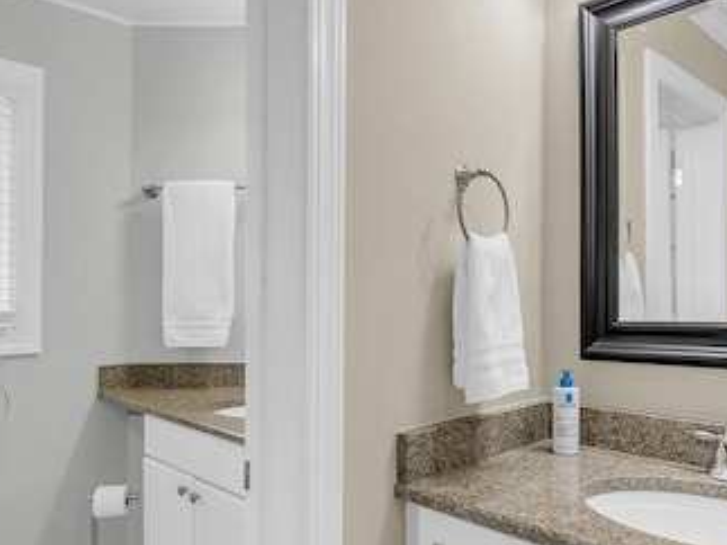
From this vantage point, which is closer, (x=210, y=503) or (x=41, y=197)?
(x=210, y=503)

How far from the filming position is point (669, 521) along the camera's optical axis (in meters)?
1.25

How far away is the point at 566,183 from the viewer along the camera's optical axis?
1666 millimetres

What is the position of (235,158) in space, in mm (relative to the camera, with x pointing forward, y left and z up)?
(2732, 539, 481)

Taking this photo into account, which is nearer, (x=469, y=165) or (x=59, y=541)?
(x=469, y=165)

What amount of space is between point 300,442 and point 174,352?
5.44 ft

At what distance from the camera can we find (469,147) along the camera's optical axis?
148 cm

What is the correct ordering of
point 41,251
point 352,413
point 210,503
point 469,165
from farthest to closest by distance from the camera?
point 41,251 → point 210,503 → point 469,165 → point 352,413

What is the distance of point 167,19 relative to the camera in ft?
8.83

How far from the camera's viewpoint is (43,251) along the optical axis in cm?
245

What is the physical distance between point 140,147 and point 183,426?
1.31 m

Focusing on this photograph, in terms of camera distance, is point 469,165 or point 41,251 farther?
point 41,251

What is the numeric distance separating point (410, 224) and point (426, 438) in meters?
0.46

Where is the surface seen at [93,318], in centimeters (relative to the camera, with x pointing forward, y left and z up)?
(256, 107, -19)

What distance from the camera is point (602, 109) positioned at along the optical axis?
1.59 meters

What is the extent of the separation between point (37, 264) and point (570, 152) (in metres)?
1.95

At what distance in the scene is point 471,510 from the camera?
1.14 meters

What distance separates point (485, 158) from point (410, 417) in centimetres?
64

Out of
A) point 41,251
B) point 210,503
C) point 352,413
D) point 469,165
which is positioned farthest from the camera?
point 41,251

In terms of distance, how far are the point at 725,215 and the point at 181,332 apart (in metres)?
1.97

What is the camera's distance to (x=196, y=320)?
2.58 metres

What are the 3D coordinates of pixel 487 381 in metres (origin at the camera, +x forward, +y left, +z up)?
(1.34, -0.27, -0.24)

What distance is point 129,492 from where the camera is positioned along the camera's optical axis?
254cm
